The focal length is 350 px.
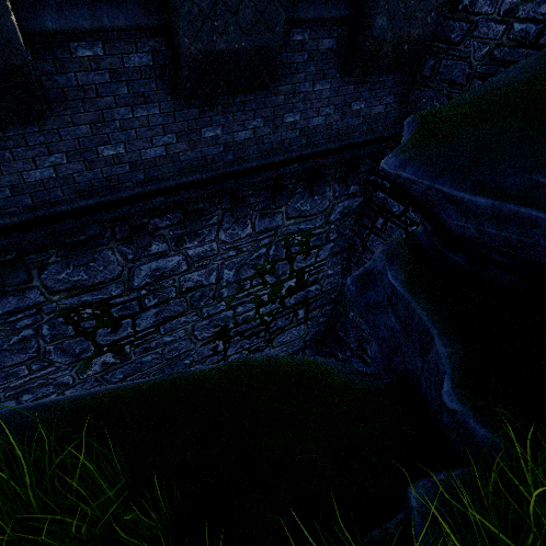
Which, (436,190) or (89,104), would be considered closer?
(436,190)

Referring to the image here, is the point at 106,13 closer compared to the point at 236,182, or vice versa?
the point at 106,13

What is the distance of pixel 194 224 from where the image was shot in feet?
21.4

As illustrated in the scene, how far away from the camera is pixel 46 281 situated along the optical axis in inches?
226

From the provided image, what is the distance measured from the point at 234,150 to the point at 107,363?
550 centimetres

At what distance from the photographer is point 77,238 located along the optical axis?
17.1ft

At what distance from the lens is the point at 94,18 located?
3589 millimetres

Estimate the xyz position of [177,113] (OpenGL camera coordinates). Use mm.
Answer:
(-1362, 2257, -4766)

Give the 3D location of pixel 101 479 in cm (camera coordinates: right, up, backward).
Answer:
(-111, -133, -227)

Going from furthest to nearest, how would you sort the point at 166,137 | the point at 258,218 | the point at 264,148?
the point at 258,218 → the point at 264,148 → the point at 166,137

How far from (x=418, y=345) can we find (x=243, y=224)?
190 inches

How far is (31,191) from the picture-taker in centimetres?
433

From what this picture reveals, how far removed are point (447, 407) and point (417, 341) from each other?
2.60 feet

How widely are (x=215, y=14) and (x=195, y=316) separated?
621 cm

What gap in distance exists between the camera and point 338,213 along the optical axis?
356 inches

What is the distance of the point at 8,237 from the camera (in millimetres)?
4604

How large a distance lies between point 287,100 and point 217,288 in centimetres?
443

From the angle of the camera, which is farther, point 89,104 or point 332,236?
point 332,236

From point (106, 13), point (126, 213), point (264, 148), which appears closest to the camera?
point (106, 13)

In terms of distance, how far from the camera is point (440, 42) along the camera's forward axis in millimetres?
6317

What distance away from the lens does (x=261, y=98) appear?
5.35m

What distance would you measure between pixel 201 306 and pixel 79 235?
3.64 m

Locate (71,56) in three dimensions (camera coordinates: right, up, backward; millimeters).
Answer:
(-2289, 2462, -3721)
